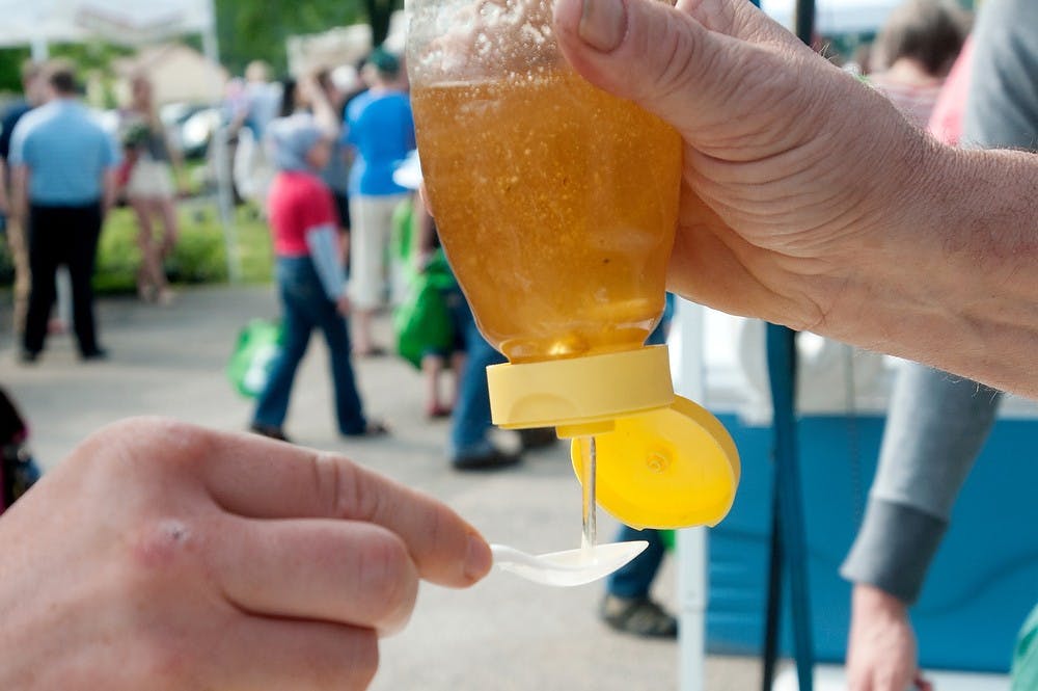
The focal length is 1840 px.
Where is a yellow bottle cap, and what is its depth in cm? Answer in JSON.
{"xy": [580, 390], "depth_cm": 38.5}
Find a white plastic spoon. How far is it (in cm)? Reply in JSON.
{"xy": [567, 563], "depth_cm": 37.8}
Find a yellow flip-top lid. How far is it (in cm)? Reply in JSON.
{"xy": [628, 433], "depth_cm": 41.6}
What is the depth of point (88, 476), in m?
0.324
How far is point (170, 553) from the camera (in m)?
0.316
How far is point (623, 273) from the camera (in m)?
0.397
